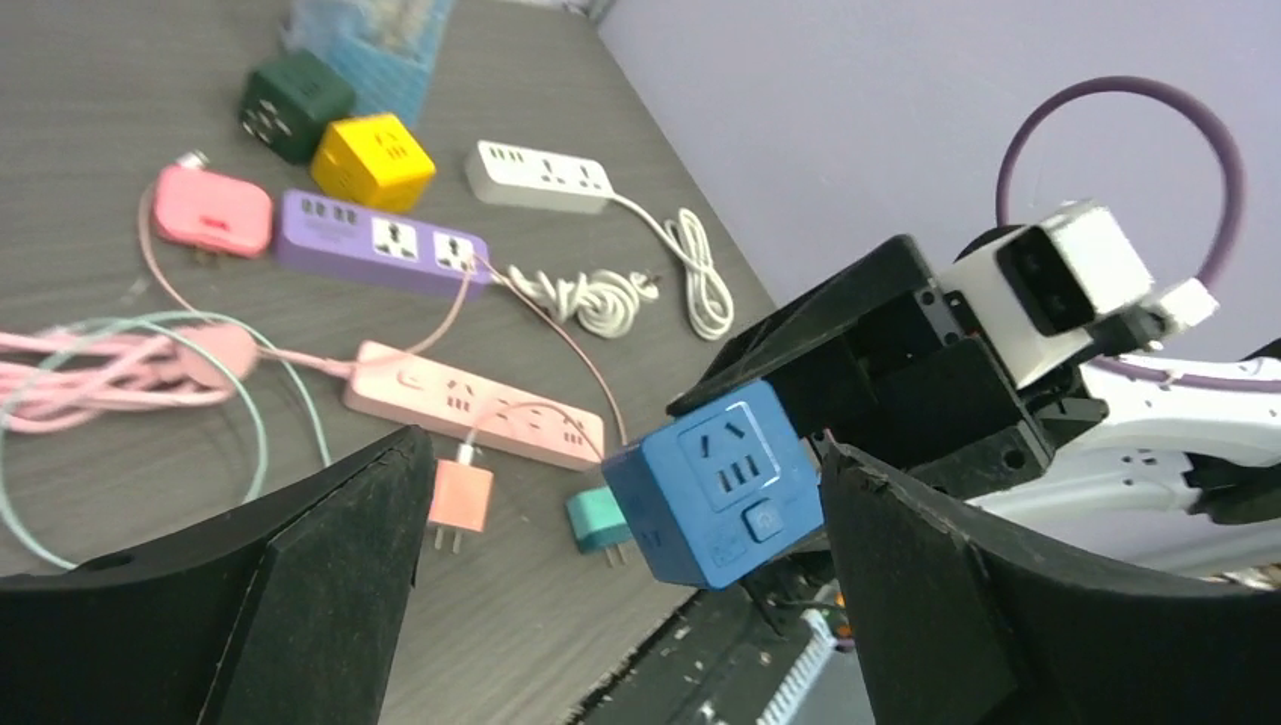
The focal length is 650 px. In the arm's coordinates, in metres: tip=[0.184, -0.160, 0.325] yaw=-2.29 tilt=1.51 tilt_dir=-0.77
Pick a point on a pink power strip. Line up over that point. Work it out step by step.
Pink power strip: pixel (411, 391)
Going straight down, the gripper lands at: (288, 670)
Gap right in the image ≈ 0.024 m
Gap up in the image ≈ 0.178 m
Image right, in the arm's axes = (cos(yaw), sin(yaw)) = (cos(-2.29), sin(-2.29)) = (-0.659, -0.752)
Image up, in the arm's axes = (-sin(yaw), cos(yaw)) = (0.752, -0.659)
Move = gap right * image right + gap up * image up = 0.024 * (-0.659, -0.752) + 0.178 * (0.752, -0.659) = (0.118, -0.135) m
Goal = tip + move = (0.184, -0.160) + (0.118, -0.135) = (0.302, -0.295) m
Distance to move = sqrt(0.118^2 + (-0.135)^2) = 0.179 m
Lined up to begin with (within 0.02 m)? 0.179 >= 0.02, so no
